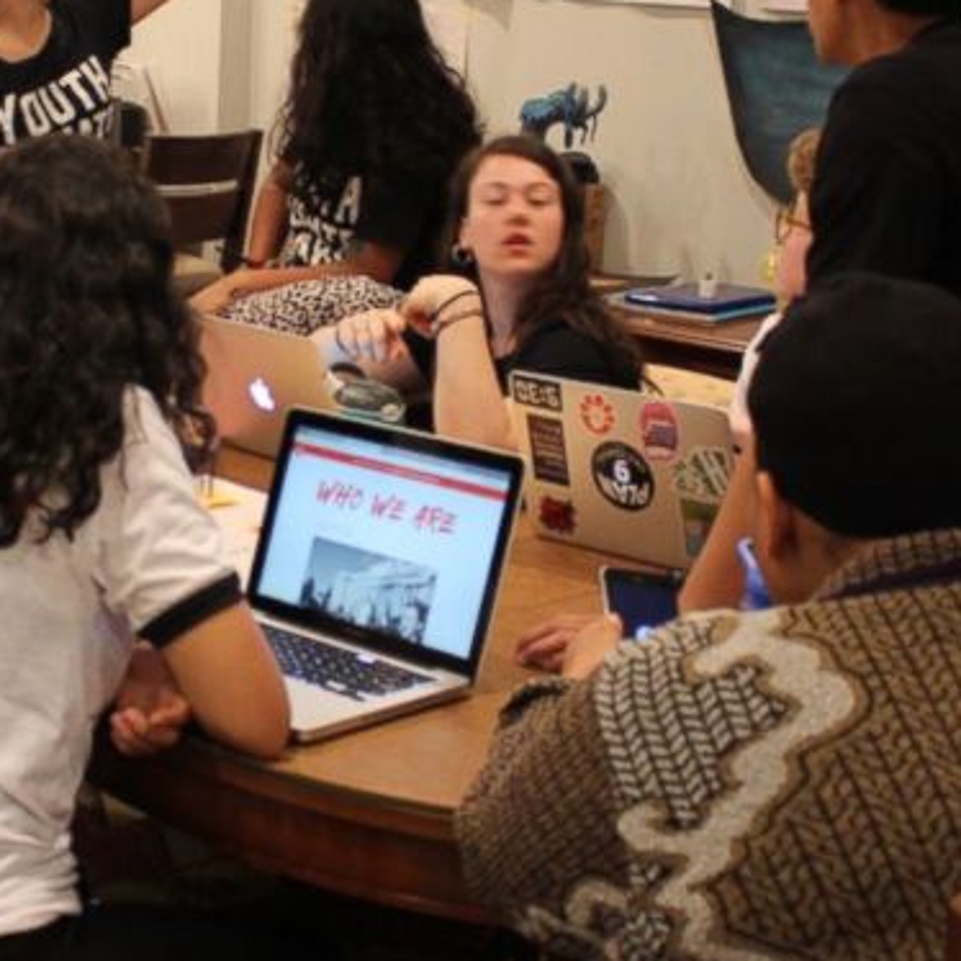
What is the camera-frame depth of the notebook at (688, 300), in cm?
421.5
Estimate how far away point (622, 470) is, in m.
2.316
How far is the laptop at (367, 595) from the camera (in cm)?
200.8
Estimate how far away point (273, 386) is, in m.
2.777
